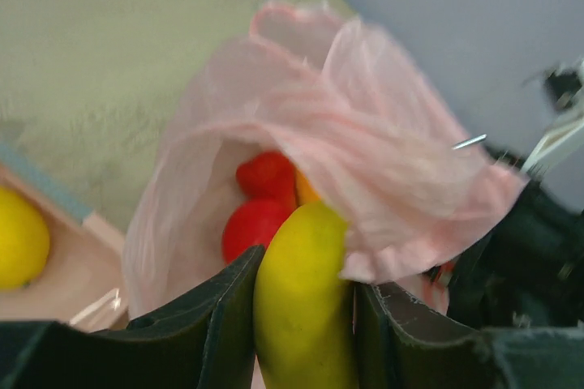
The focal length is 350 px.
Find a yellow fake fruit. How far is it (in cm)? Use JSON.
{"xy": [11, 226], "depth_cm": 24.9}
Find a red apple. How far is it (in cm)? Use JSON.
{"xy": [255, 220], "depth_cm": 30.9}
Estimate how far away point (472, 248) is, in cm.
21.2
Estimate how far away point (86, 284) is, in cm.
30.0
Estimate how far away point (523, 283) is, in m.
0.209
